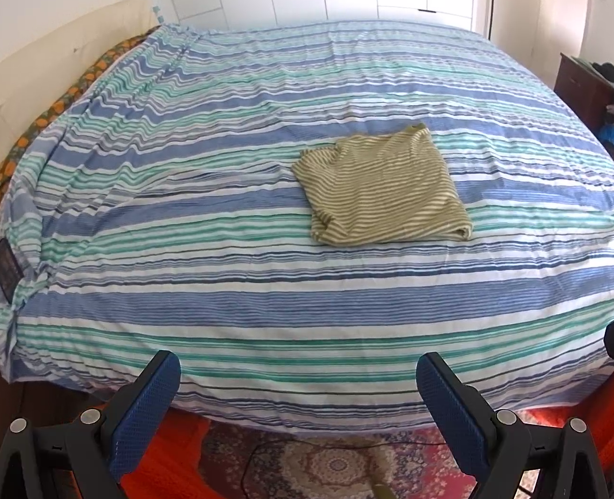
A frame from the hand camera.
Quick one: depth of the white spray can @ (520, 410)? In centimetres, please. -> I don't see the white spray can anywhere in the frame.
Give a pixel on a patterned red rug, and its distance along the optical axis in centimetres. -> (338, 475), 56.9 cm
